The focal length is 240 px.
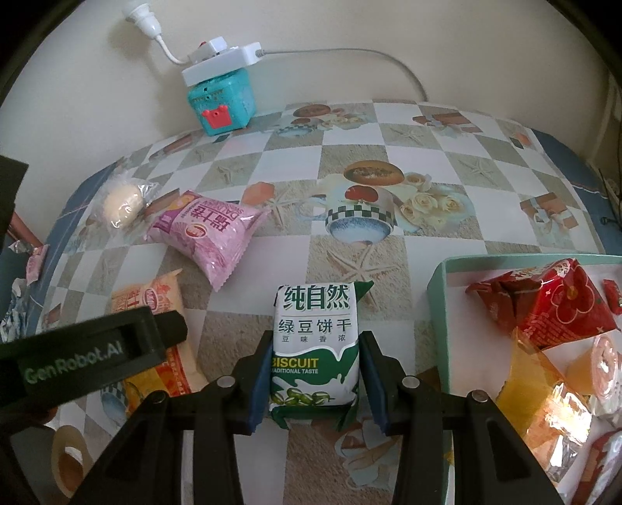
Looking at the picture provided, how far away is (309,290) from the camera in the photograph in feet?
0.400

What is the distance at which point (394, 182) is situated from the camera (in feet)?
0.617

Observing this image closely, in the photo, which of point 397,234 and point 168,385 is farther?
point 397,234

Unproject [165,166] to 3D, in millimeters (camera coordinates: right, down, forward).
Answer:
(-223, -160, 279)

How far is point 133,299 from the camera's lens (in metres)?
0.122

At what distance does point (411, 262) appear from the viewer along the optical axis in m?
0.149

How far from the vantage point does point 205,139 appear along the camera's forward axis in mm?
298

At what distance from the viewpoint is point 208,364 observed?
13.3cm

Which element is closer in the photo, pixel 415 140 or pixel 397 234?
pixel 397 234

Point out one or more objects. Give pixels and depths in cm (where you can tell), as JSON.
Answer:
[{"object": "red pack", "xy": [552, 307]}, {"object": "tape roll", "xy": [68, 462]}, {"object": "teal box", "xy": [220, 101], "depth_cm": 24.3}, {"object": "white power strip", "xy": [222, 64]}, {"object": "teal tray", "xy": [437, 280], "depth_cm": 11.4}]

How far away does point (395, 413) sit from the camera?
6.5cm

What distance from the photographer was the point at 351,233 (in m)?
0.167

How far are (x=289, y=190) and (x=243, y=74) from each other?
8.93 inches

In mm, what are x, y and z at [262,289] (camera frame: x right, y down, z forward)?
(-35, 10, 154)

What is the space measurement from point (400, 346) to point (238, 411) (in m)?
0.093

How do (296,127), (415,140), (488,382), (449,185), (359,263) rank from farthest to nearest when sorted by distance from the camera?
1. (296,127)
2. (415,140)
3. (449,185)
4. (359,263)
5. (488,382)

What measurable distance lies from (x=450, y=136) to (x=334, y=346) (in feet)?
0.915

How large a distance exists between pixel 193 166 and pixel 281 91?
0.186 metres
